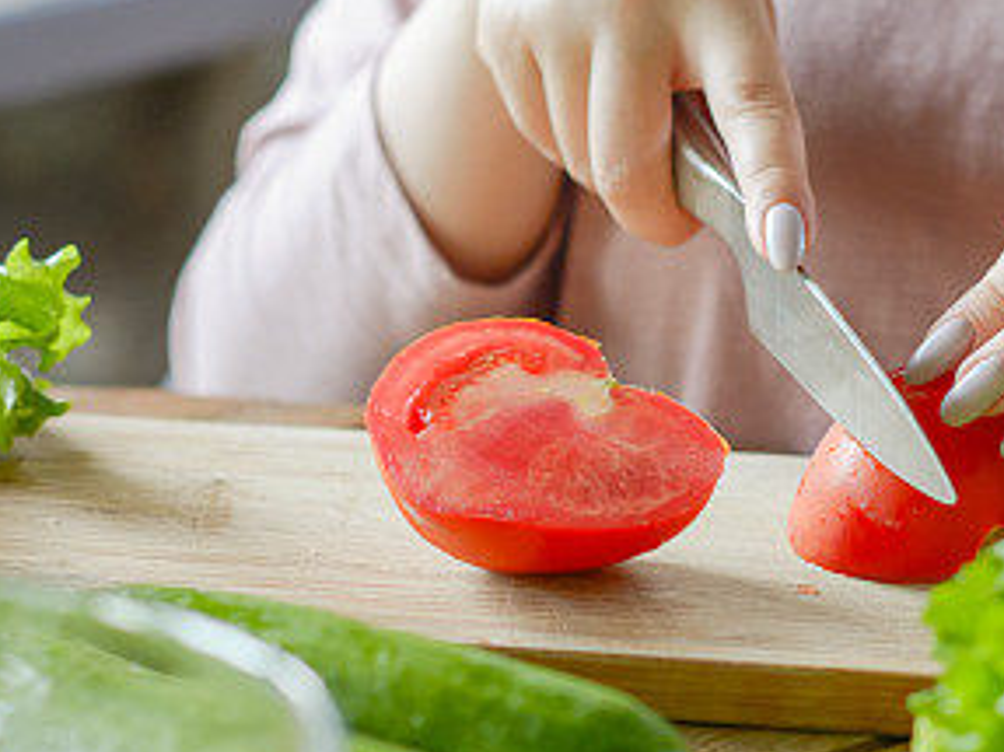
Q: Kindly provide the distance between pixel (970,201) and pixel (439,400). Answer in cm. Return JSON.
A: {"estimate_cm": 20.5}
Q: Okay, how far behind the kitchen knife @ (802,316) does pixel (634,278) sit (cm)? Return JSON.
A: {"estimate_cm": 23.0}
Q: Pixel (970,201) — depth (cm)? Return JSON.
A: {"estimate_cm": 106.5}
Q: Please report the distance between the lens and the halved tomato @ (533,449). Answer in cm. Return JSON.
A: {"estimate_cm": 89.7}
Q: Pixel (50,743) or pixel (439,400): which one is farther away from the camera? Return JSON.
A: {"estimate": "pixel (439,400)"}
